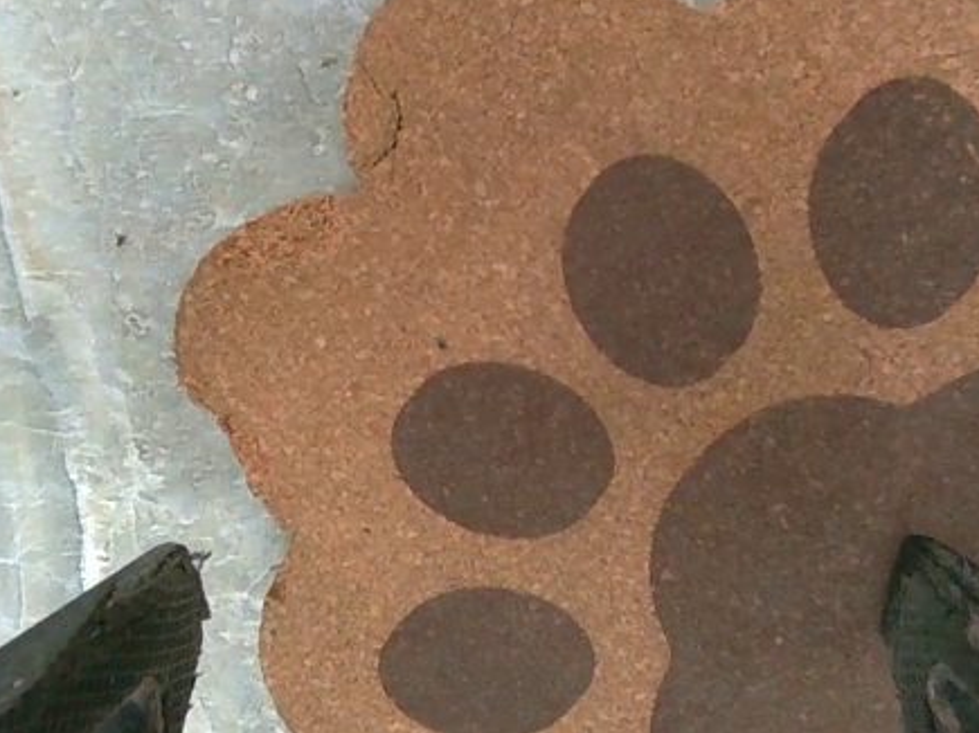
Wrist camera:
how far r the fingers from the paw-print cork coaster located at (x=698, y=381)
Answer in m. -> About 0.028 m from the paw-print cork coaster located at (x=698, y=381).
